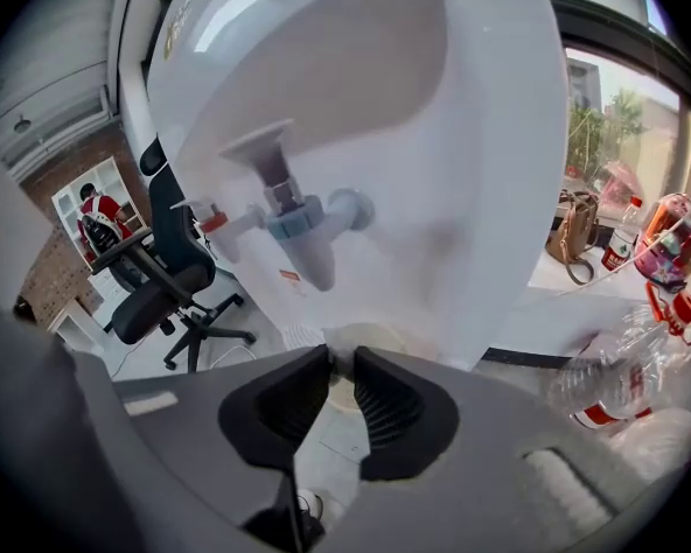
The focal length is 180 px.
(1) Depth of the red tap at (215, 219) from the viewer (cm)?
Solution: 12.1 centimetres
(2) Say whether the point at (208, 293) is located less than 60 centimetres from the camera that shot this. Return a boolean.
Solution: false
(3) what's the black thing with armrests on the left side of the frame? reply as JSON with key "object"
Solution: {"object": "office chair"}
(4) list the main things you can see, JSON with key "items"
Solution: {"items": ["water dispenser taps", "office chair", "person in red top", "brown bag", "plastic bottles", "window", "brick wall", "white shelf", "gripper jaws"]}
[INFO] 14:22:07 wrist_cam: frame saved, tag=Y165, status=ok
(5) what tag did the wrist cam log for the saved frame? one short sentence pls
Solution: The saved frame's tag is Y165.
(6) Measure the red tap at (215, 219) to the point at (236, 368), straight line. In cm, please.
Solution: 11.9 centimetres
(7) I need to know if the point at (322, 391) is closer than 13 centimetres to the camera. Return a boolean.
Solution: true
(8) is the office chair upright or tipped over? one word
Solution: Upright
